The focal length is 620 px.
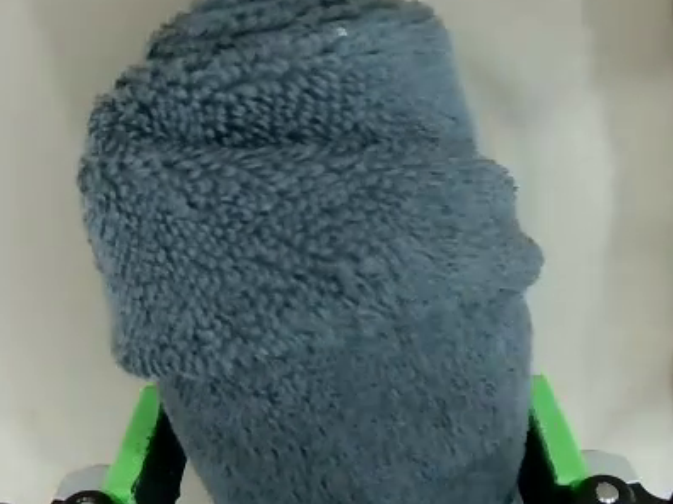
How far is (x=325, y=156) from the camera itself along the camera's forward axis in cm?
8.3

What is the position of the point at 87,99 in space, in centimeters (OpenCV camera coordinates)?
(-5.5, -3.4, 12.7)

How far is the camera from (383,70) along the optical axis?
85 millimetres

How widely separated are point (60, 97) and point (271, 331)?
8.1 cm

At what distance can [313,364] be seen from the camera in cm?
8.6

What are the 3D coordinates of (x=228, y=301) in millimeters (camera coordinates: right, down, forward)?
(-15, 7, 83)

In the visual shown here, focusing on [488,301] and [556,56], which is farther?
[556,56]

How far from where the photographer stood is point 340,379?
0.087 metres

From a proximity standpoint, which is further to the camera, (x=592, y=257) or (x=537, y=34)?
(x=592, y=257)

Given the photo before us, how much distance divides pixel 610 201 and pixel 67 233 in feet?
0.515

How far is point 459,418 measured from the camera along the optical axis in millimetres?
94

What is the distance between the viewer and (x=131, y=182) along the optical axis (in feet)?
0.270

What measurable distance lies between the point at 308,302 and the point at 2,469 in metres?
0.126

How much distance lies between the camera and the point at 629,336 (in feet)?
0.677

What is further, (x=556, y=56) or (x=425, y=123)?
(x=556, y=56)

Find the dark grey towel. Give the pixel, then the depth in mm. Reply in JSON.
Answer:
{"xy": [318, 321], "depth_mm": 83}

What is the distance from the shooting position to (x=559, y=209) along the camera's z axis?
0.578 ft
